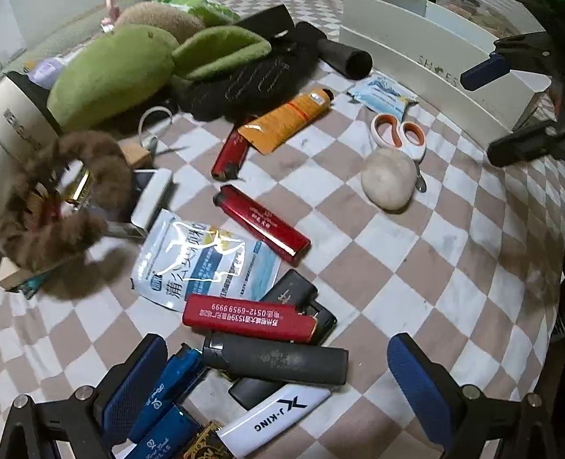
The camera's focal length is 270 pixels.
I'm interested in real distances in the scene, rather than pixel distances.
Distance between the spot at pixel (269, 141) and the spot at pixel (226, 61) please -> 5.1 inches
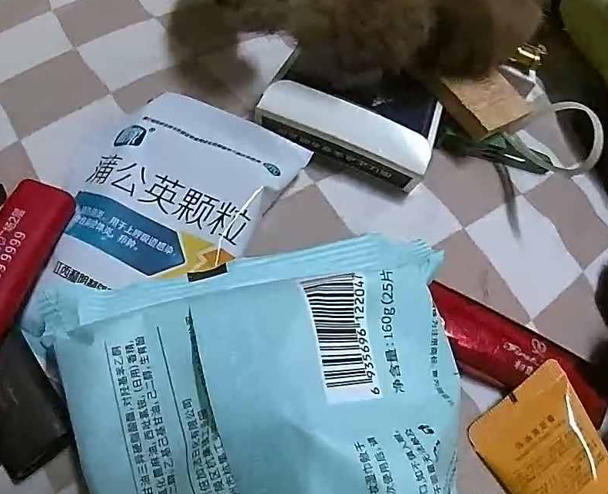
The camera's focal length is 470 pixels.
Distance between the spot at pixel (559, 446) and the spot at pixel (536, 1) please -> 7.0 inches
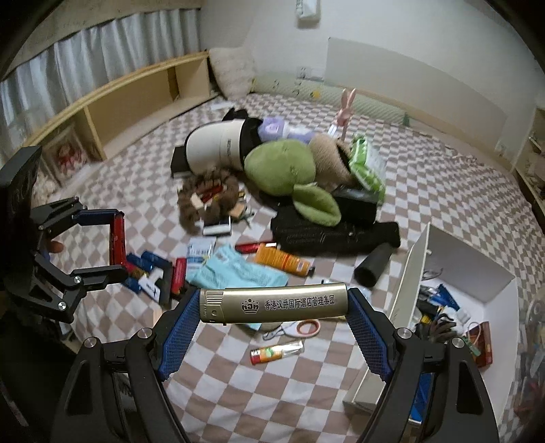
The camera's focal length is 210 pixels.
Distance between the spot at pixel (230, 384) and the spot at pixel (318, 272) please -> 9.8 inches
